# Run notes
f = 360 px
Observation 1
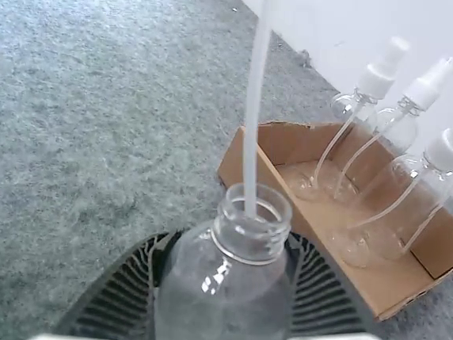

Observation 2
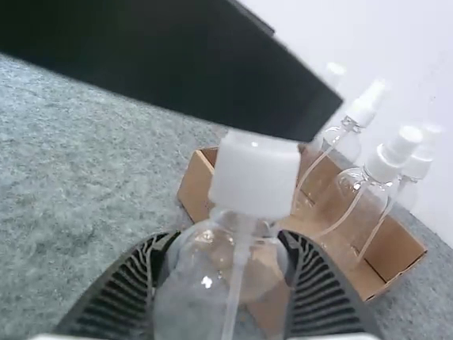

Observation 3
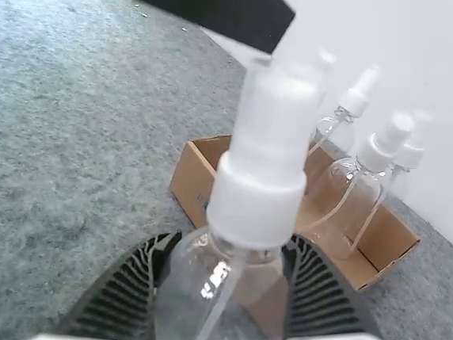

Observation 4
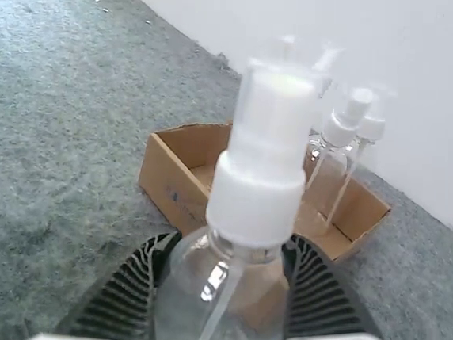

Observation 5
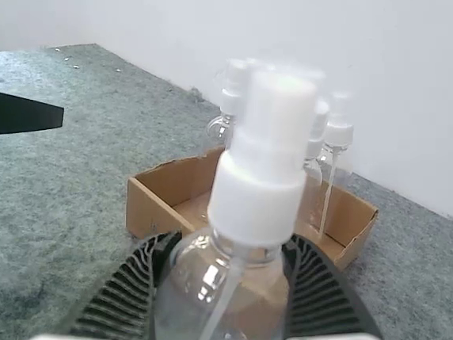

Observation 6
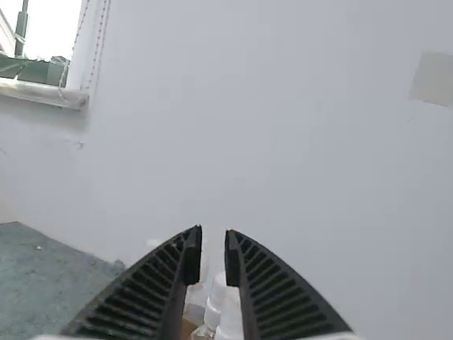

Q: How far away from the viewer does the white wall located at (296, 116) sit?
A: 49.2 centimetres
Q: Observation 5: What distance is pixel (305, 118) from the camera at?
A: 8.7 centimetres
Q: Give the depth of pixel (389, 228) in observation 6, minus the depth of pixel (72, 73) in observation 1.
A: 11.1 centimetres
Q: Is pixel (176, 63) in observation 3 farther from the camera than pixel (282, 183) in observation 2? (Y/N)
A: Y
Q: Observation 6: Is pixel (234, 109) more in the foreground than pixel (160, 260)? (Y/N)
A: N
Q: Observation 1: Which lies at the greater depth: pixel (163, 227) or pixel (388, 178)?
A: Pixel (388, 178)
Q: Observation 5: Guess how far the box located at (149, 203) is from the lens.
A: 27.1 centimetres
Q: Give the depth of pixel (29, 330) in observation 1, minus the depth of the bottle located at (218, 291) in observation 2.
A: 7.1 centimetres
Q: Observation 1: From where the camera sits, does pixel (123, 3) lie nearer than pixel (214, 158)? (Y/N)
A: N
